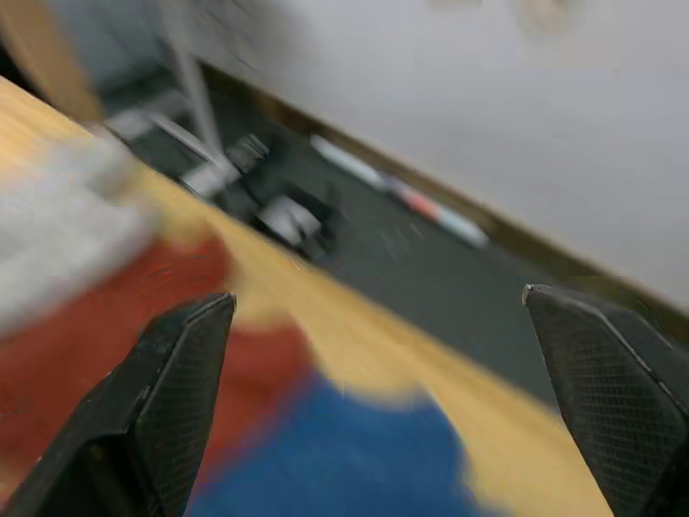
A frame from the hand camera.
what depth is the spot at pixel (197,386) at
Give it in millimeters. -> 80 mm
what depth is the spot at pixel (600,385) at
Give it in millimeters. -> 75 mm
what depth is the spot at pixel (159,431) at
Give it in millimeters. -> 65 mm
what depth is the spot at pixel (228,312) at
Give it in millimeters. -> 101 mm
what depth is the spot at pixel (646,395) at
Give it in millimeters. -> 64 mm
